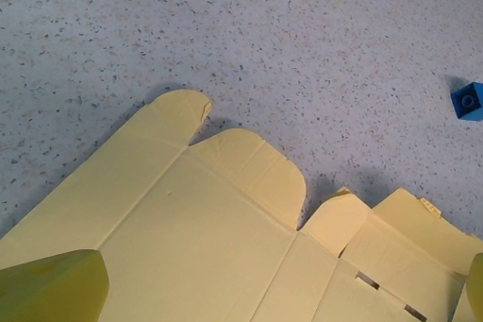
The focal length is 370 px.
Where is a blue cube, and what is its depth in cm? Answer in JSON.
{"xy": [476, 102], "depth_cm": 40.4}
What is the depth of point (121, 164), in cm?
23.5
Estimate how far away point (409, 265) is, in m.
0.29
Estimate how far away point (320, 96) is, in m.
0.34
